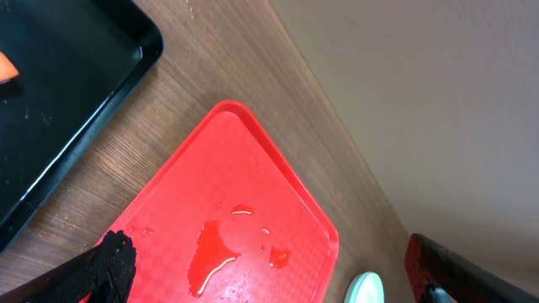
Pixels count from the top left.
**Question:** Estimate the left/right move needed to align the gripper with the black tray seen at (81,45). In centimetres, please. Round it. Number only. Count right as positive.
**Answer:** -18

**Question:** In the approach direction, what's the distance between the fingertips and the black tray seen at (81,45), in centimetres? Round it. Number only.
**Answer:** 21

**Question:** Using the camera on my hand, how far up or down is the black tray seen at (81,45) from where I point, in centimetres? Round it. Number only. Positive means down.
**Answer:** -5

